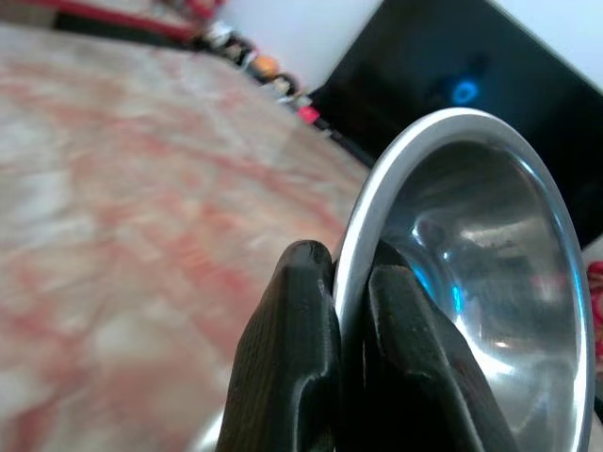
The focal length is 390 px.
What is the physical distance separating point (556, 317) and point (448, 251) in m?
0.048

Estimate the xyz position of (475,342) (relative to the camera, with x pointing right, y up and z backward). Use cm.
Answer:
(7.0, -4.8, -15.4)

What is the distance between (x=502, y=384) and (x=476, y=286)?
38mm

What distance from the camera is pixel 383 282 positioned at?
7.1cm

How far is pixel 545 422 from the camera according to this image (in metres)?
0.136

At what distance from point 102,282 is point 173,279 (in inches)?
1.90

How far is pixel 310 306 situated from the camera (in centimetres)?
6.3

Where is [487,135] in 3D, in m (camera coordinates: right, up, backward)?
(0.055, 0.027, -0.114)

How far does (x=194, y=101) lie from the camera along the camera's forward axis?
553 millimetres

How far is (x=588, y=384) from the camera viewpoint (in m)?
0.138

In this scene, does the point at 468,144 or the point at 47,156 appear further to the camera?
the point at 47,156

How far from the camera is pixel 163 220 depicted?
31.3cm

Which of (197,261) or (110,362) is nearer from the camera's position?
(110,362)

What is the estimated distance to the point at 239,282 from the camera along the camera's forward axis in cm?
31.1

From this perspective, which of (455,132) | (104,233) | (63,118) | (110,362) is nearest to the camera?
(455,132)

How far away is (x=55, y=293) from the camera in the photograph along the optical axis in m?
0.214

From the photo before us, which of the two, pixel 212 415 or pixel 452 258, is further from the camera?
pixel 212 415

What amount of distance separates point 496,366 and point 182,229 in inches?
9.83

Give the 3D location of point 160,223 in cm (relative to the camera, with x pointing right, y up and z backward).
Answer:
(-11.5, 0.0, -30.8)

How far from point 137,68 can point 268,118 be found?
253 mm

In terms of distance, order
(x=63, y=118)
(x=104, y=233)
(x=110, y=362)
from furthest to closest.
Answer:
(x=63, y=118) → (x=104, y=233) → (x=110, y=362)

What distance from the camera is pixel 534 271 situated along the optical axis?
150 mm

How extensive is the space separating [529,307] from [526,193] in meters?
0.047
